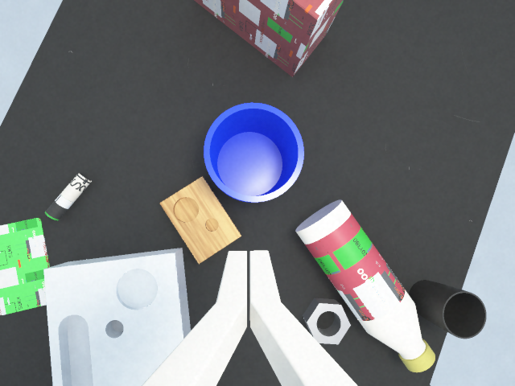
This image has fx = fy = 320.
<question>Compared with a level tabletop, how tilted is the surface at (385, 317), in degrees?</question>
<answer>20</answer>
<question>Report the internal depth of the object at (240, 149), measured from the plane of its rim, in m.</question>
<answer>0.07</answer>
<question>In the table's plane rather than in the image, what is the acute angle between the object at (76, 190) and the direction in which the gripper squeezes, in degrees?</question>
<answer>52</answer>
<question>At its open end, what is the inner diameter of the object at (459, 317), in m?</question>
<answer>0.04</answer>
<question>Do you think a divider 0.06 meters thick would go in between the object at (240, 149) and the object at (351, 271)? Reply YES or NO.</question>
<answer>NO.</answer>
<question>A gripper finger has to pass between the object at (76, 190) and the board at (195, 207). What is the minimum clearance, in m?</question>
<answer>0.07</answer>
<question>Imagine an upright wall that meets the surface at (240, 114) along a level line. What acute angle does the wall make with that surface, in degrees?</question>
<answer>2</answer>
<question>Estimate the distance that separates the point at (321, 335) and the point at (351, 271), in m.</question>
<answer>0.08</answer>
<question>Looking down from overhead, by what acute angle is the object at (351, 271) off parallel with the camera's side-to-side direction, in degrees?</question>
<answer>55</answer>
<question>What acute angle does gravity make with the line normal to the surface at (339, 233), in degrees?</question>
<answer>2</answer>
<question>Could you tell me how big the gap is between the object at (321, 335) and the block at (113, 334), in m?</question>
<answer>0.12</answer>
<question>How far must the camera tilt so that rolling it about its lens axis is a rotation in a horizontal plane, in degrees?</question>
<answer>6</answer>
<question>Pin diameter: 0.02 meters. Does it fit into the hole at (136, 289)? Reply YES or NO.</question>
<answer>YES.</answer>
